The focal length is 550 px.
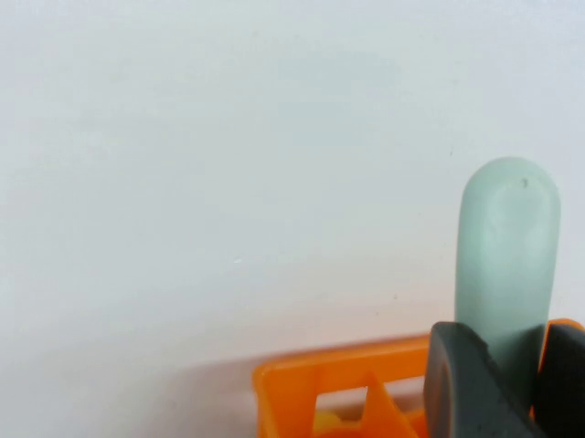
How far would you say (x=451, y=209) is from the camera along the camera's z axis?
337 mm

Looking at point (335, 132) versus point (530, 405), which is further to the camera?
point (335, 132)

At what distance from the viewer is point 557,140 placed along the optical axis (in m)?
0.334

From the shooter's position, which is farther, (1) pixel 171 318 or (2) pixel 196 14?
(1) pixel 171 318

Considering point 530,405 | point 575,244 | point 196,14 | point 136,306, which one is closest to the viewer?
point 530,405

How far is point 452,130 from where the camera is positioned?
1.023ft

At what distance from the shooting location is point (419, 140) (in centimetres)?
31.0

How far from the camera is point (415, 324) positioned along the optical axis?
0.365 metres

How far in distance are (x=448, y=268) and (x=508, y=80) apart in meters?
0.121

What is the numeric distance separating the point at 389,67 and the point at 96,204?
0.167 meters

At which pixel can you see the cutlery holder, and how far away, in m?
[343,378], 0.309 m

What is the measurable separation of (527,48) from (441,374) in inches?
10.24

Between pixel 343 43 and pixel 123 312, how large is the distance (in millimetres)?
190

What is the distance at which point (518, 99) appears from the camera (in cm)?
31.3

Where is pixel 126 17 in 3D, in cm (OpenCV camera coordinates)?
(-7.6, -9.8, 26.0)

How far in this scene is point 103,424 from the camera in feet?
1.117

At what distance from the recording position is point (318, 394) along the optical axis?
0.308 meters

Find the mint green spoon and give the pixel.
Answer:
[505,265]

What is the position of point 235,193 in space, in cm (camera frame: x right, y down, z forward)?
(-2.9, -1.8, 29.9)
